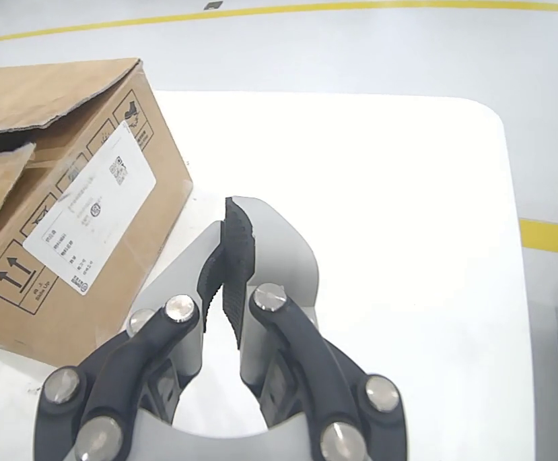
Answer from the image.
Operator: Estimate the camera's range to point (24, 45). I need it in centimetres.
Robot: 221.7 centimetres
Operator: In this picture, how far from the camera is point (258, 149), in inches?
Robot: 16.3 inches
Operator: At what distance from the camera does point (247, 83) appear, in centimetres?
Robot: 156.2 centimetres
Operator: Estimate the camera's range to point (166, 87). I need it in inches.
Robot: 64.0 inches
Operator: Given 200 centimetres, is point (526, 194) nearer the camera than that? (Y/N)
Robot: Y
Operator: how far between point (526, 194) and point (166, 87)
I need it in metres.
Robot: 1.609 metres
